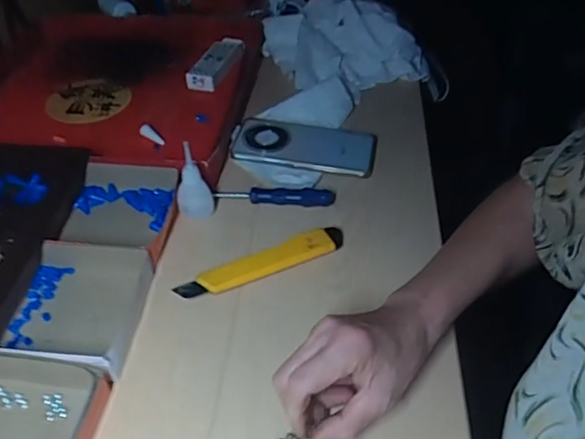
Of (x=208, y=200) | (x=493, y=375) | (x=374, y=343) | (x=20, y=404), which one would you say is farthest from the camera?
(x=493, y=375)

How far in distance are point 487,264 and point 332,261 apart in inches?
5.55

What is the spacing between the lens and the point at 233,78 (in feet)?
2.518

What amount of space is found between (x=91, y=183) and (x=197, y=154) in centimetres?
15.2

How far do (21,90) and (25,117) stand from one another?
3.8 cm

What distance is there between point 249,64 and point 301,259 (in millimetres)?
399

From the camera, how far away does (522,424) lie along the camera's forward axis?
34.7 centimetres

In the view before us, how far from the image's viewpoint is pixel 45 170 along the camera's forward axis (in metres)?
0.574

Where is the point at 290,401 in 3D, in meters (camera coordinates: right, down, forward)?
(-0.001, 0.122, 0.359)

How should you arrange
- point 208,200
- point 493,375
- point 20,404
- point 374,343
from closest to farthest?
point 374,343 < point 20,404 < point 208,200 < point 493,375

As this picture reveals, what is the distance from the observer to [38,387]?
420mm

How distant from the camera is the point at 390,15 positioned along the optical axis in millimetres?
768

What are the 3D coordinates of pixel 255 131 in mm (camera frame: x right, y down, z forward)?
(-45, -106, 645)

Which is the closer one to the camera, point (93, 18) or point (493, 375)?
point (493, 375)

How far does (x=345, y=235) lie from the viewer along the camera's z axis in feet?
1.818

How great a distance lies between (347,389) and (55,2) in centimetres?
86.5

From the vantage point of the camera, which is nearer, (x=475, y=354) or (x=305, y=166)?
(x=305, y=166)

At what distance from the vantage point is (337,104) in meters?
0.691

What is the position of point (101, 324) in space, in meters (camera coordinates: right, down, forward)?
(-0.169, 0.092, 0.471)

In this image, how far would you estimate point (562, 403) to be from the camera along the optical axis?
12.69 inches

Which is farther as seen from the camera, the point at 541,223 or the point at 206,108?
the point at 206,108

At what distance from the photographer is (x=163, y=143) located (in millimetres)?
644

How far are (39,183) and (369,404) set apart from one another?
411 mm
